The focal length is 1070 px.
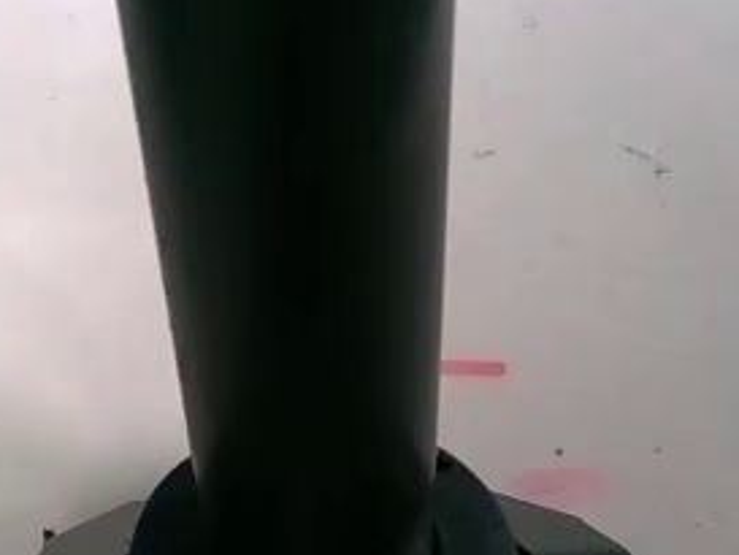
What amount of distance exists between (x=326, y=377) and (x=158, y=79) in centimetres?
1.8

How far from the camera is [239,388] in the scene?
6.1 centimetres

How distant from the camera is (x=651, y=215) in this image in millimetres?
147

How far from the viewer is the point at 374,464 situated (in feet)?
0.208

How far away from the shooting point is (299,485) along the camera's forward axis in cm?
6.3

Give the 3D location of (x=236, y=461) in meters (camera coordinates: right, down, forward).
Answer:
(-0.008, 0.011, 0.063)

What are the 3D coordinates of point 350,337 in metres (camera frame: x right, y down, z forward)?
(-0.001, 0.003, 0.059)

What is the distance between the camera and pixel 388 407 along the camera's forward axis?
0.204 ft

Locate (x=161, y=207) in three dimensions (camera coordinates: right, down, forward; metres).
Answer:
(-0.011, -0.004, 0.059)

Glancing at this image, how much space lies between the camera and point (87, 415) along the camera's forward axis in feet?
0.378

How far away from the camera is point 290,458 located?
62 millimetres

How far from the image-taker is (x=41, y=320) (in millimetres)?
126

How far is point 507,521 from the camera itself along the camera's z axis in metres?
0.081
